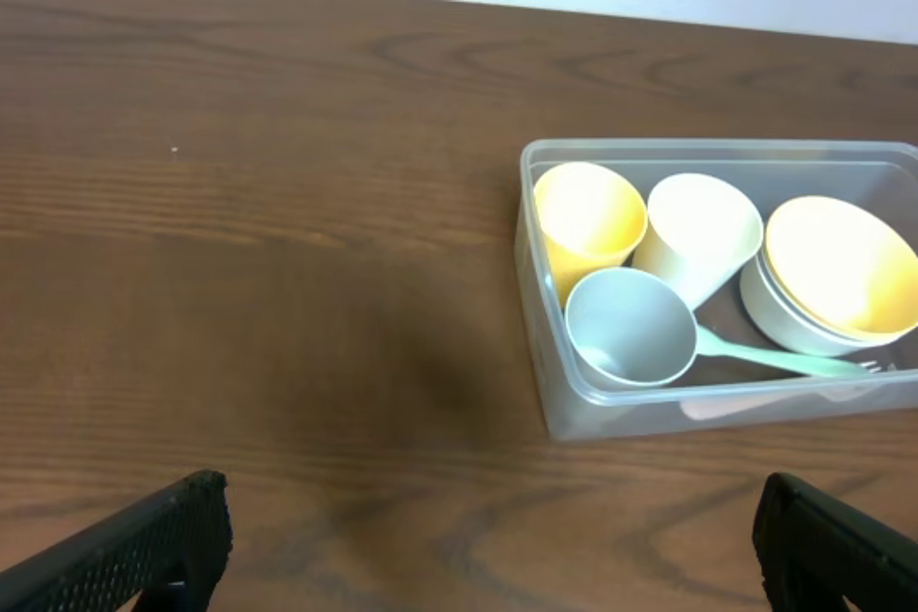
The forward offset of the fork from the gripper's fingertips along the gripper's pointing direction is 271 mm.
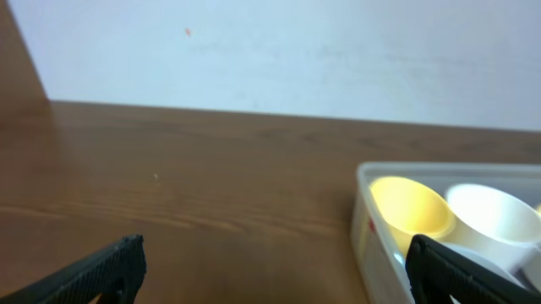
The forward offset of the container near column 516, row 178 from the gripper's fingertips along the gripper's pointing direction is 187 mm.
